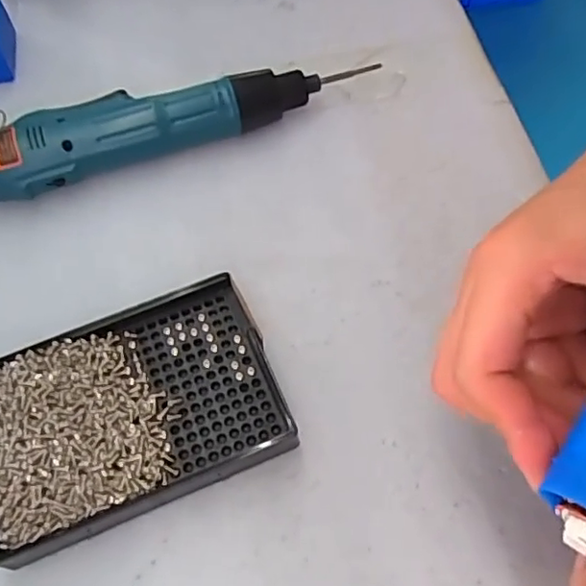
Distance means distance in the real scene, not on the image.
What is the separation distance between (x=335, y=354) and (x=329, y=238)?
0.070 metres

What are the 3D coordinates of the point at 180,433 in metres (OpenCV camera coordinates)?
(-0.051, 0.064, 0.265)

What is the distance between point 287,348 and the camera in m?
0.298

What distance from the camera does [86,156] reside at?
0.328 metres

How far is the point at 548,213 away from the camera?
19.1cm

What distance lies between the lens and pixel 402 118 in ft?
1.209

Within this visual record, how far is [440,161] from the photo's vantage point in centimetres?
35.7

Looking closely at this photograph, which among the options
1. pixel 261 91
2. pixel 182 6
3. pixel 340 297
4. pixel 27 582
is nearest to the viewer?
pixel 27 582

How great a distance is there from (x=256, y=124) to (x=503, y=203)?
5.92 inches

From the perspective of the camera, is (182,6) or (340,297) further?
(182,6)

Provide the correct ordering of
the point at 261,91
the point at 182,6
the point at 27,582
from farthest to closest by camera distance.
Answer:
1. the point at 182,6
2. the point at 261,91
3. the point at 27,582

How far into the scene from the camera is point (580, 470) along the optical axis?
178 millimetres

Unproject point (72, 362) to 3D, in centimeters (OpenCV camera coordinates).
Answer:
(-10.3, 3.3, 27.2)

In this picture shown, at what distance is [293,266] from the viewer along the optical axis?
323 millimetres

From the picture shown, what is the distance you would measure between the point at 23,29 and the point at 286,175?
0.219m

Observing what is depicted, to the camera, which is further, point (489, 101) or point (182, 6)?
point (182, 6)

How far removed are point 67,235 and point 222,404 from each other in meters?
0.134

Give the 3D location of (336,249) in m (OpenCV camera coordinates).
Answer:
(0.024, -0.024, 0.328)

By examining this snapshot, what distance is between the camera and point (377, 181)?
0.352 meters

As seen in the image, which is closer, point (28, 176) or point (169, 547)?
point (169, 547)

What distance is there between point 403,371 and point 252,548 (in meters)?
0.109

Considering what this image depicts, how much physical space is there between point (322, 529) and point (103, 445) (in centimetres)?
10.3

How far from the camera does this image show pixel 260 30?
407 mm
